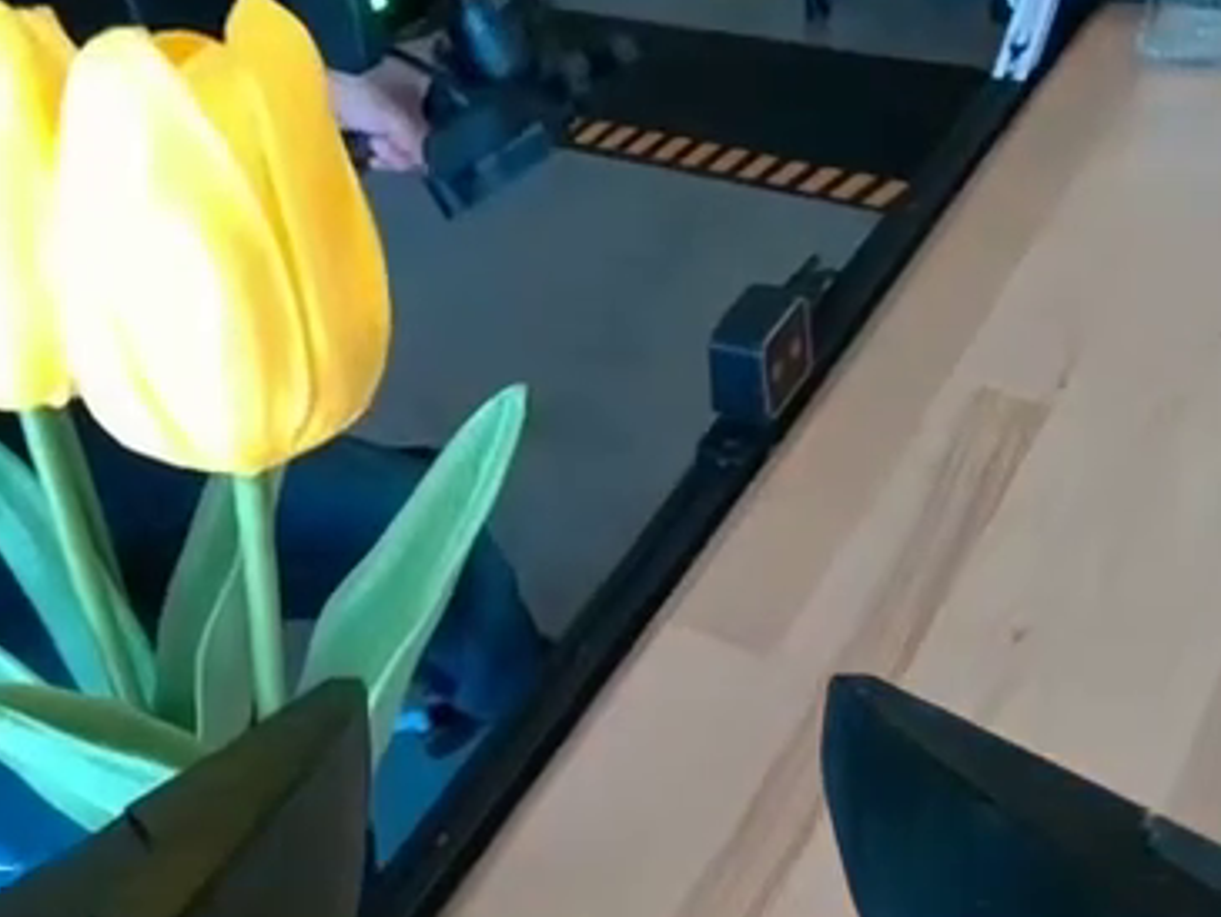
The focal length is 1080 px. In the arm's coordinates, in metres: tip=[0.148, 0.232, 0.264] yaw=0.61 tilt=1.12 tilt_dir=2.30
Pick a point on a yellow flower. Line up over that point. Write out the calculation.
Yellow flower: pixel (215, 252)
Spot straight below the gripper: below the picture
Offset right in the picture ~ -0.030 m
Offset up in the picture ~ 0.034 m
Picture right, in the arm's axes = (cos(yaw), sin(yaw)) = (cos(0.61), sin(0.61)) = (0.820, 0.573)
Picture up, in the arm's axes = (-sin(yaw), cos(yaw)) = (-0.573, 0.820)
Move = offset right * picture right + offset up * picture up = -0.030 * (0.820, 0.573) + 0.034 * (-0.573, 0.820) = (-0.044, 0.011) m
New position = tip + move = (0.148, 0.232) + (-0.044, 0.011) = (0.104, 0.243) m
Distance to move = sqrt((-0.044)**2 + 0.011**2) = 0.045 m
Lined up to begin with (within 0.02 m)? 0.045 >= 0.02, so no
